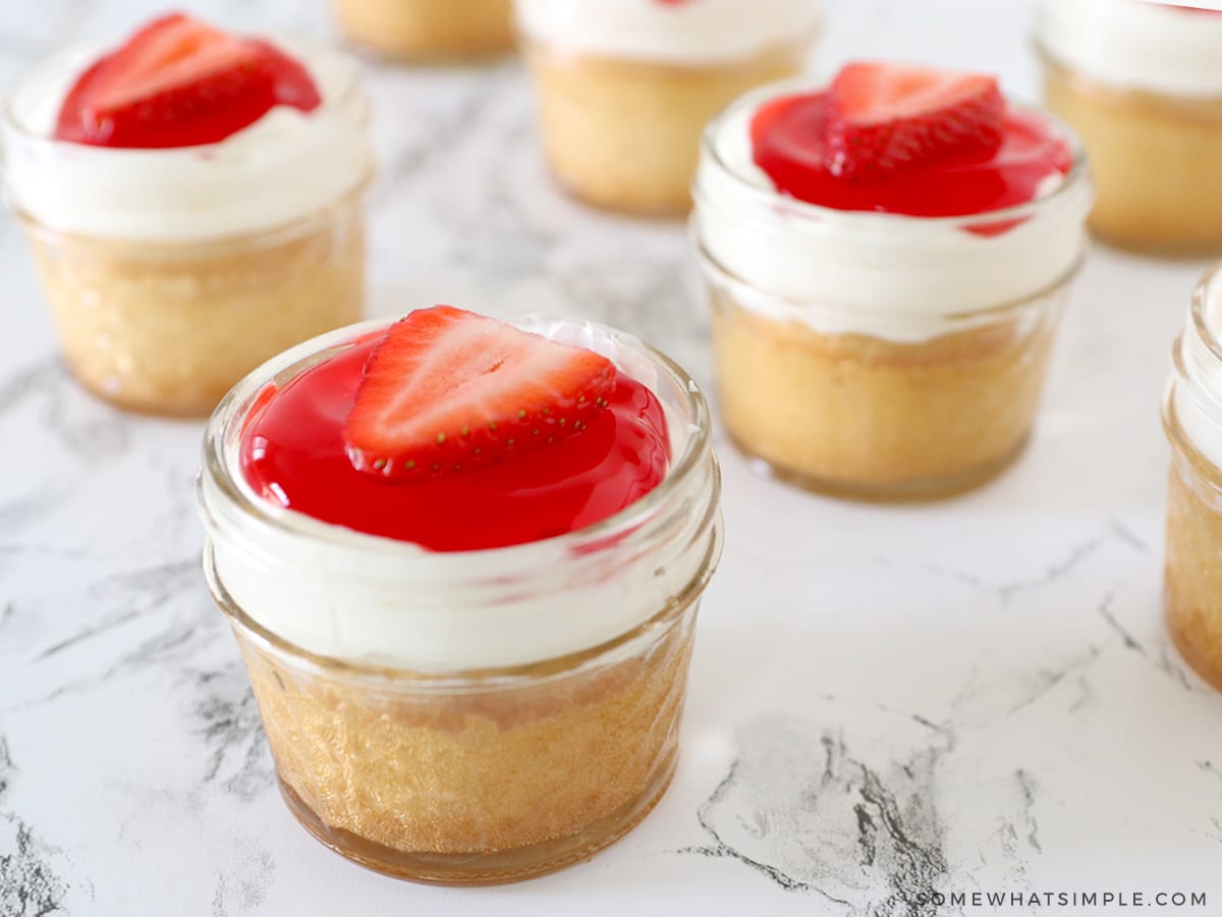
If I'm looking through this camera, how far away is the white cream layer seen at (x=457, y=587)? Give it in cm.
Answer:
29.9
What's the distance from my viewpoint to the sliced strawberry seen at (x=468, y=393)? Give it in cm.
Answer:
31.6
Quick one: depth of the dessert in jar seen at (x=464, y=581)? Give it in cm.
Answer:
29.8
please estimate depth for the red strawberry gelatin topping seen at (x=457, y=434)
Give it in cm.
Answer:
31.1
Distance of the glass jar rim seen at (x=464, y=576) from the lens? Give it in cm.
Answer:
29.8
